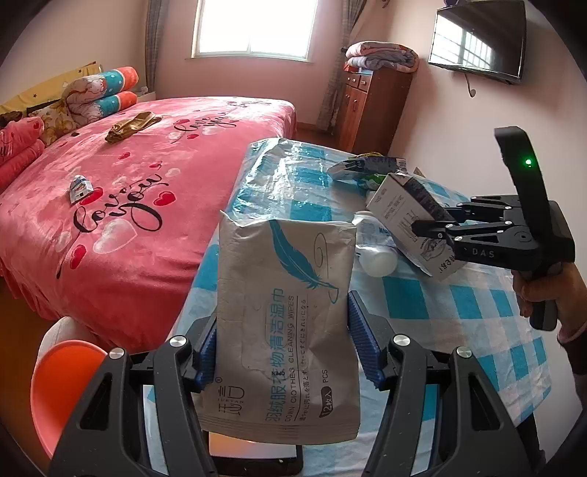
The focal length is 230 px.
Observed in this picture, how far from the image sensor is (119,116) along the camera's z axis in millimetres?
1076

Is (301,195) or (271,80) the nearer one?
(301,195)

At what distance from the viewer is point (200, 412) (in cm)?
7.3

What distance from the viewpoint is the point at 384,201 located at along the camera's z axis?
0.23m

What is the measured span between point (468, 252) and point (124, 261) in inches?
17.37

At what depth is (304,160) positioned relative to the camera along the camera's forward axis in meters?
0.42

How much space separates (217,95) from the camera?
2210 mm

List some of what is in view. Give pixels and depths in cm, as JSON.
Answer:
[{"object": "grey wipes pack", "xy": [284, 323], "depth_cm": 10.4}, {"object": "checkered tabletop", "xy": [451, 305], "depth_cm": 22.4}]

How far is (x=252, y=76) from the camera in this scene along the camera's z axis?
6.825ft

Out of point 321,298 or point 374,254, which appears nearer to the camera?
point 321,298

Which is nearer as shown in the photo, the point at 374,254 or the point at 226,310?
the point at 226,310

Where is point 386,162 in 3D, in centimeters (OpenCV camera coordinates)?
(16.4, -13.2, 34.3)

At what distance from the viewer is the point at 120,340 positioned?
29.6cm

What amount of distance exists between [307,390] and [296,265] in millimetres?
64

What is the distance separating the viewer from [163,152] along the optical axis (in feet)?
2.04

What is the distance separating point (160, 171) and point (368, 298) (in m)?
0.60

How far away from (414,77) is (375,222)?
5.293ft

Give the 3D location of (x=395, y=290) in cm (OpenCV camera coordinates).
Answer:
(11.8, 5.6, 22.8)
